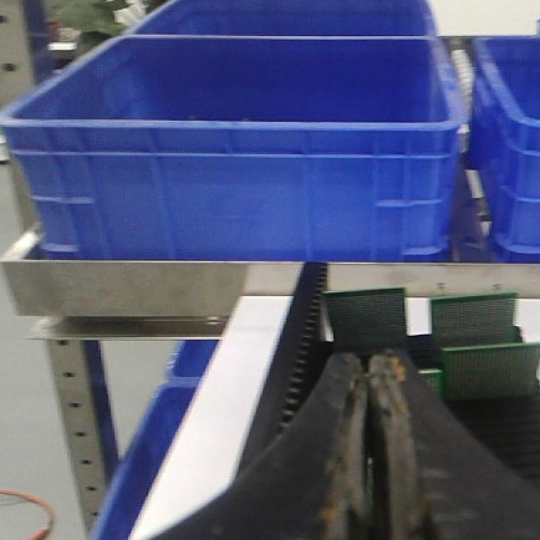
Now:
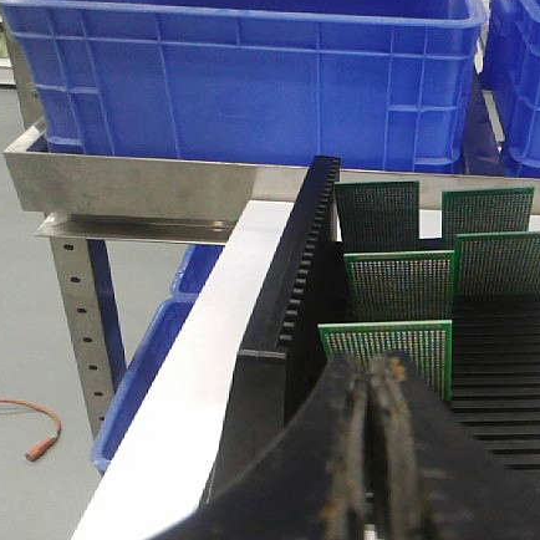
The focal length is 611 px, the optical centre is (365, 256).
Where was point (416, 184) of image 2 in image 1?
[403, 289]
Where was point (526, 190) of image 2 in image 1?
[510, 295]
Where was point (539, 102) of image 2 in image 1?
[520, 193]
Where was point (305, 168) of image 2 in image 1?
[296, 264]
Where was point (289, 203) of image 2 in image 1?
[281, 298]
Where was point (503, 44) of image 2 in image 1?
[484, 133]
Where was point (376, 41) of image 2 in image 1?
[361, 144]
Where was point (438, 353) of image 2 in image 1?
hidden
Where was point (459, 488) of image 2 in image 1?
on the gripper
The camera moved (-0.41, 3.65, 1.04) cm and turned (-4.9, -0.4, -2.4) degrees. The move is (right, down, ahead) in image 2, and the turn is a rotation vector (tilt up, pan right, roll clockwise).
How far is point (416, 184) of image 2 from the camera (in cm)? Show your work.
Match in image 1: (403, 289)
Lens distortion: small
With the camera's turn undone = (403, 289) rotated by (4.9, 0.4, 2.4) degrees = (407, 238)
Shift in y = 238 - 184 = 54 px
Pixels from centre = 238 - 256 = -18 px
Depth = (focal length · move down - pixels from centre · move ahead) / shift = (611 · 3.65 - (-18) · 1.04) / 54 = (2230.15 - (-18.72)) / 54 = 2248.87 / 54 = 41.6 cm
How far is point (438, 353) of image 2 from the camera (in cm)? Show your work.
Match in image 1: hidden, so can't triangulate
Estimated depth ≈ 28.8 cm
